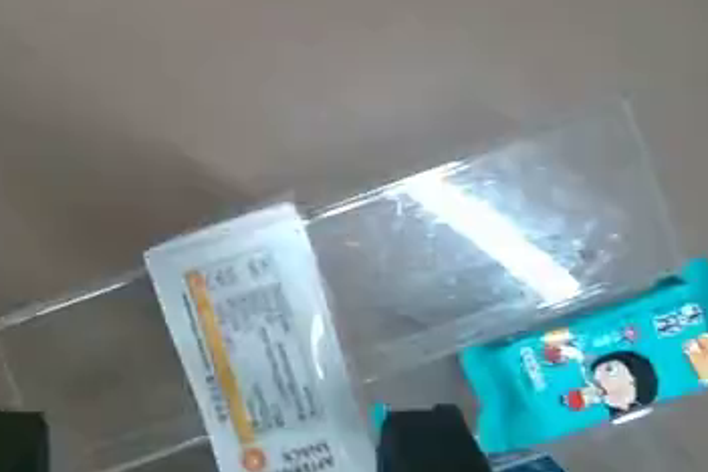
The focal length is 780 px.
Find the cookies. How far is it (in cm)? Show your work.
Location: (267, 442)
Edges: (217, 463), (362, 414)
Apparent span = √((362 - 217)² + (463 - 414)²) = 153 px
True span ≈ 3.4 cm
Depth = focal length · true span / apparent span = 780 · 3.4 / 153 = 17.3 cm
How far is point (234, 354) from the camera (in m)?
0.172
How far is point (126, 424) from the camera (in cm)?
35.1
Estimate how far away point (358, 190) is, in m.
0.477
